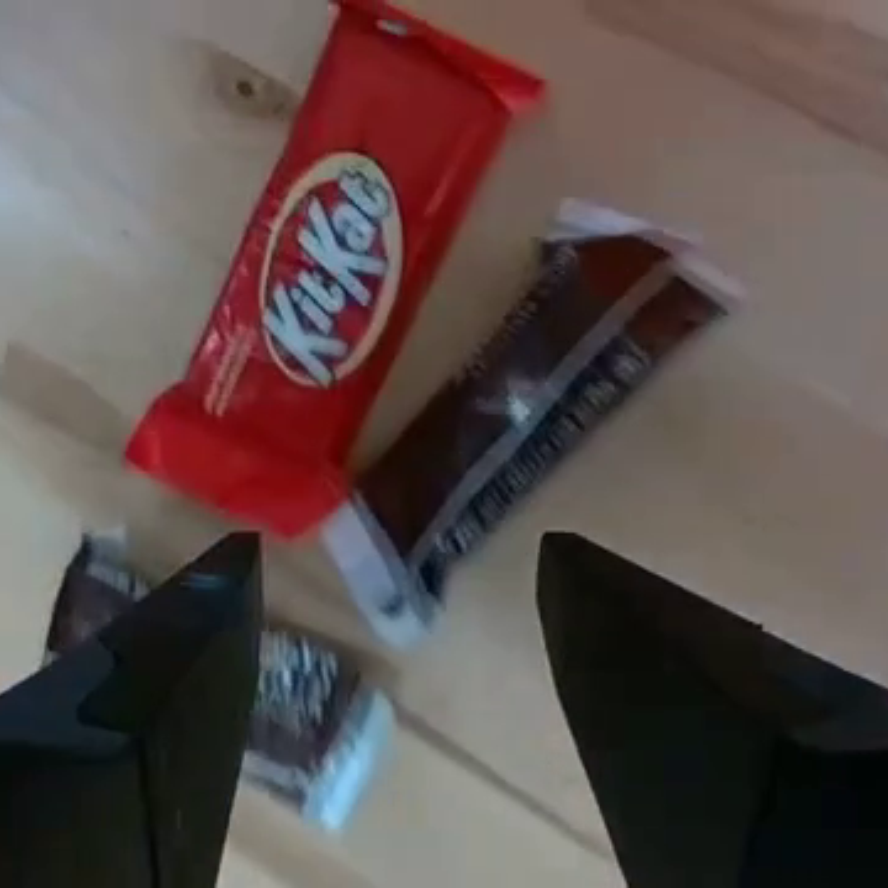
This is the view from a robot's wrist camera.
- Where's the red KitKat bar at (329, 282) relative to the claw, left or right?
a) right
b) left
- b
- Under 0.06m from my fingertips to the dark brown bar at (531, 393)?
a) No
b) Yes
- b
- Quick check: fingertips to the red KitKat bar at (329, 282), along the approach axis, how far?
- 0.033m
- In image space from the wrist cam, does the gripper go up or down toward the red KitKat bar at (329, 282)?
a) up
b) down
- a
